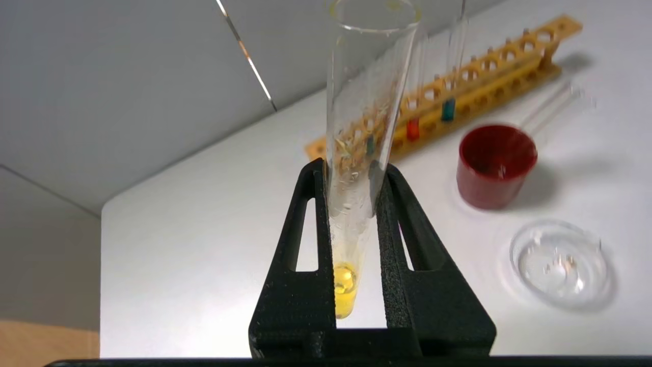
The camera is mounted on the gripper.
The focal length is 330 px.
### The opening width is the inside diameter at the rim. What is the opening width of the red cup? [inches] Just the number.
2.9

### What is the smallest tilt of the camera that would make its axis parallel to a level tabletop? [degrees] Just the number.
56

